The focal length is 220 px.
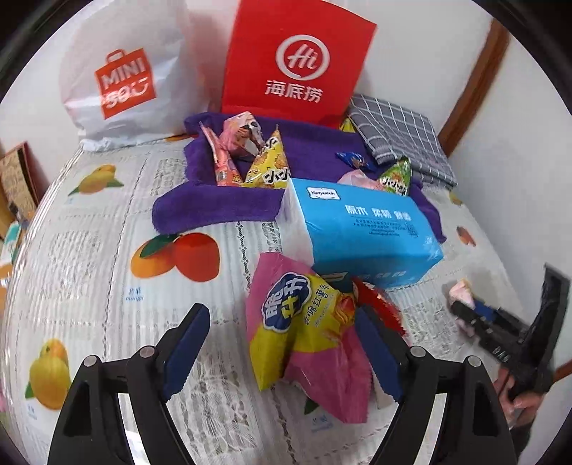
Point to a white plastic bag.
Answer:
(121,75)

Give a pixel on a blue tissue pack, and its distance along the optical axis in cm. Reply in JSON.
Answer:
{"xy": [358, 229], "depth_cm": 15.9}

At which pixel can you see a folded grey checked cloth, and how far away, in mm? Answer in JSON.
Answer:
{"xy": [400, 136], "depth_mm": 405}

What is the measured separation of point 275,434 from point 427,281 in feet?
0.769

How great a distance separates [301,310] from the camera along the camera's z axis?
115mm

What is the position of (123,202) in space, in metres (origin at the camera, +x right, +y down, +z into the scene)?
(-0.175, -0.051, 0.194)

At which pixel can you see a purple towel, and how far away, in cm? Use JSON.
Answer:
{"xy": [229, 200], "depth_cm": 19.2}

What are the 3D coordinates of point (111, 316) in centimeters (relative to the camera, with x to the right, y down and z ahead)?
(-13.4, 5.4, 12.8)

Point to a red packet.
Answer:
(375, 300)

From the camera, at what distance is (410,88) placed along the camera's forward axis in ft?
1.300

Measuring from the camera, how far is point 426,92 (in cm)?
40.4

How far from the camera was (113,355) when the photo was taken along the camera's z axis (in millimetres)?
112

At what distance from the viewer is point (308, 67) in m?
0.260

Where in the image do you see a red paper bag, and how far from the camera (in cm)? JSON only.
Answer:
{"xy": [293, 64], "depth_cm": 25.4}

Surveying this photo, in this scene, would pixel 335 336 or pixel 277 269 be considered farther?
pixel 277 269

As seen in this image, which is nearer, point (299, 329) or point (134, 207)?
point (299, 329)

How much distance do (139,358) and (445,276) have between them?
332 mm

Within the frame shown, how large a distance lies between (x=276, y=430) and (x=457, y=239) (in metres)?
0.409

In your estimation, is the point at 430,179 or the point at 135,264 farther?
the point at 430,179

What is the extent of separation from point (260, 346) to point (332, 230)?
0.091 m

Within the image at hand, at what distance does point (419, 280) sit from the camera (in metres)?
0.226

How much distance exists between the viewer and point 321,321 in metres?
0.110

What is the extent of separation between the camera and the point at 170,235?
18.5cm
